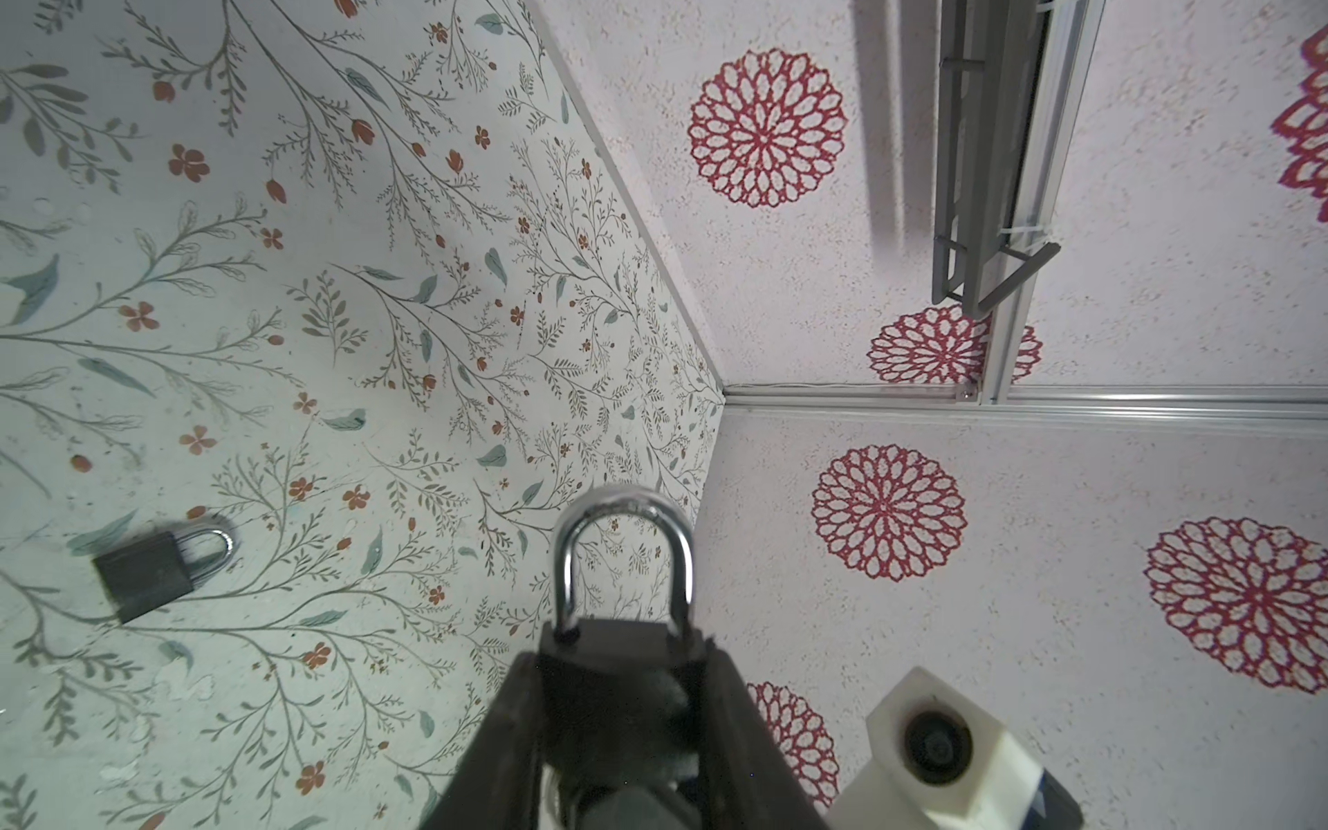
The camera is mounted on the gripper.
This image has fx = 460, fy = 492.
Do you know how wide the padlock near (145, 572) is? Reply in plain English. The span of the padlock near (145, 572) from edge to edge is 0.032 m.
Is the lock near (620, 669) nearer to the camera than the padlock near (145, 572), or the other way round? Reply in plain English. Out of the padlock near (145, 572) and the lock near (620, 669), closest to the camera is the lock.
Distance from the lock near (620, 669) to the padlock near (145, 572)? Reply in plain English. The padlock near (145, 572) and the lock near (620, 669) sit about 0.273 m from each other.
